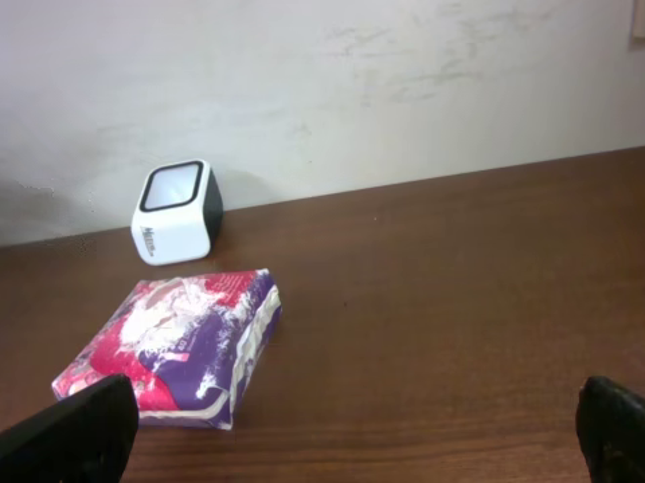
### Now find how far point (x=422, y=322) is from point (x=182, y=282). Answer in millimeters.
Approximately 205 mm.

### Now find how far point (x=371, y=432) is from point (x=417, y=136). Answer in millimeters.
Approximately 414 mm.

### Now find how far point (x=178, y=171) is from point (x=579, y=215). Answer in millimeters.
Approximately 486 mm.

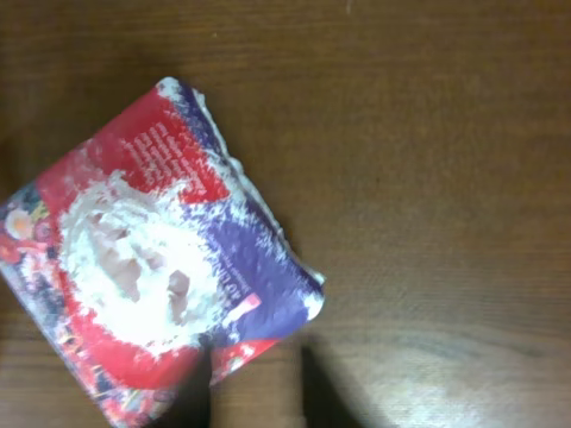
### Now find how far point (x=140, y=19) is from point (x=402, y=150). Answer in millimeters.
Approximately 175 mm.

### Now find how far point (x=531, y=193) is from point (x=339, y=377). Answer in millimeters.
Approximately 160 mm.

### Now find how far point (x=407, y=269) is from point (x=349, y=283). Answer in millimeters.
Approximately 36 mm.

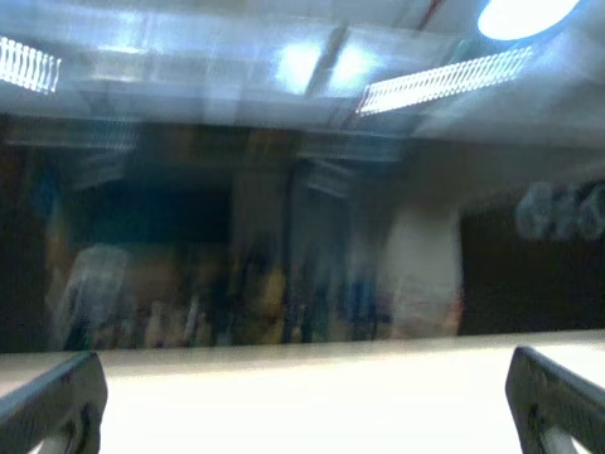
### Now find how far point (x=251, y=143) is from point (x=189, y=42). Answer in millimeters.
Approximately 803 mm.

### Now find how far point (x=264, y=162) is from point (x=543, y=409). Answer in millimeters.
Approximately 2768 mm.

### Now find how far point (x=145, y=373) is from point (x=64, y=97). Answer in millimeters.
Approximately 2073 mm.

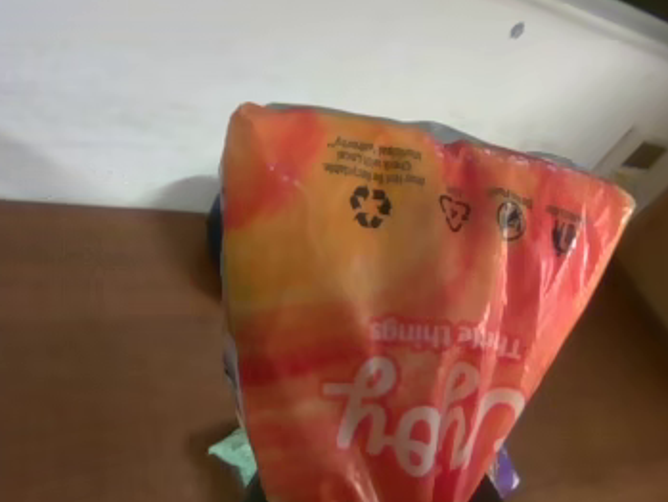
### Now find how far point (x=41, y=135) is from point (x=385, y=267). Answer in millimeters.
Approximately 618 mm.

### Now find how far point (x=148, y=399) is from point (x=278, y=115). Answer in millimeters.
Approximately 541 mm.

### Now find how far point (x=636, y=177) is from point (x=632, y=129). Answer in millimeters.
Approximately 141 mm.

